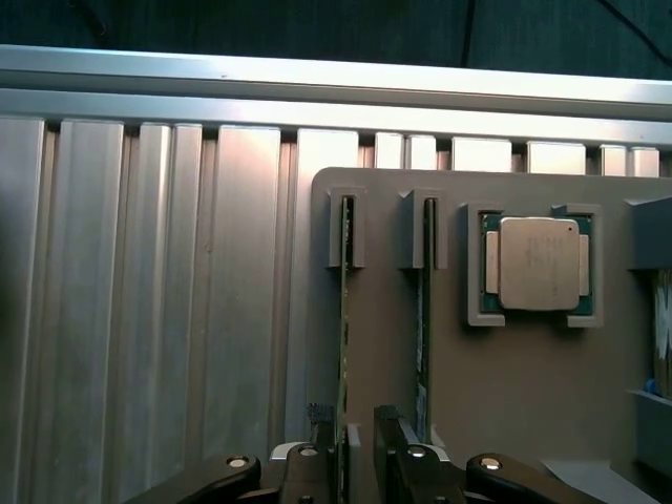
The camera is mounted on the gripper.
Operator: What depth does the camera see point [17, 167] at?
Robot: 20.5 centimeters.
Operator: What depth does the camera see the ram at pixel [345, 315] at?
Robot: 18.4 centimeters.
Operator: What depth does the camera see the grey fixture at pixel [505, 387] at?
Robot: 20.0 centimeters.
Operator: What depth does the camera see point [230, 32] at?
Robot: 106.9 centimeters.
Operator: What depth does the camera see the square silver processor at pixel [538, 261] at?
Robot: 18.9 centimeters.
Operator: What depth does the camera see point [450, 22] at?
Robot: 110.2 centimeters.
